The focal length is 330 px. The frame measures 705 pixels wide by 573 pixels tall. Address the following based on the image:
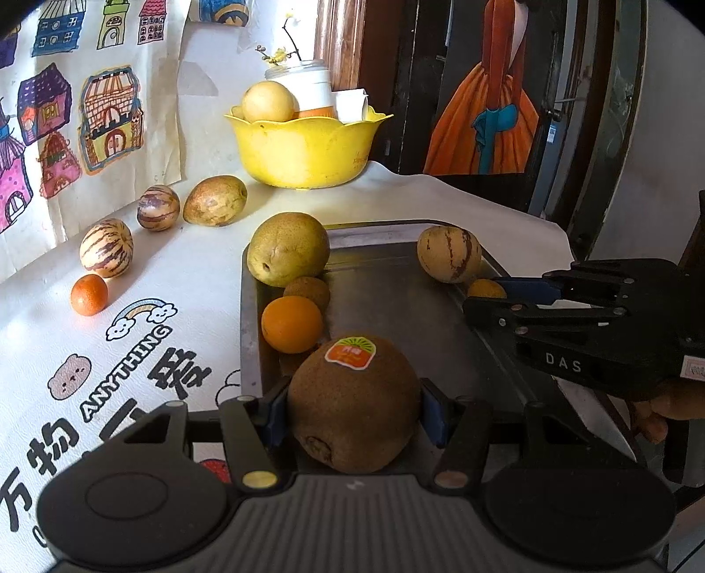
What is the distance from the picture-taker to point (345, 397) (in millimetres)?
111

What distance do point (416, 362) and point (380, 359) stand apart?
76 millimetres

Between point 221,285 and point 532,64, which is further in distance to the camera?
point 532,64

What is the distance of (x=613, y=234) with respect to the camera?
1.08m

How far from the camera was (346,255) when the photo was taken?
27.8 cm

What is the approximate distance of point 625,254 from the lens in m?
0.97

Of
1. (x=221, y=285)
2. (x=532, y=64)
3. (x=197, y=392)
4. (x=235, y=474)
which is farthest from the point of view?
(x=532, y=64)

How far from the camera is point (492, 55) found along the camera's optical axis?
25.31 inches

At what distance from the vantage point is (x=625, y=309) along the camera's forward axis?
0.13m

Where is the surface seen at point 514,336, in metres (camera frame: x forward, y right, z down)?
(0.153, 0.081, 0.015)

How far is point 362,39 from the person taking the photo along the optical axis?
376 millimetres

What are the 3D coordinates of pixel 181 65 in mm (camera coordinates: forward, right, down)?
(268, -207, -288)

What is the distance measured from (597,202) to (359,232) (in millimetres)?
2135

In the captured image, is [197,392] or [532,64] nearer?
[197,392]

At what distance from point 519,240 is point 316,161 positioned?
255 millimetres

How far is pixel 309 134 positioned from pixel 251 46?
8.76 inches

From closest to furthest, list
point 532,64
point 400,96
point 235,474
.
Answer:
point 235,474
point 400,96
point 532,64

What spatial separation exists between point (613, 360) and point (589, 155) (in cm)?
228.5

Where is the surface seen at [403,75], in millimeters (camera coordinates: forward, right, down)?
(567, 102, -493)

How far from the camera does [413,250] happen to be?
293 millimetres

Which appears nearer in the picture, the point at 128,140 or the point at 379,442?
the point at 379,442

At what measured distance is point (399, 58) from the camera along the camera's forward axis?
0.53m

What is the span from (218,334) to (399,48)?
2.176 feet
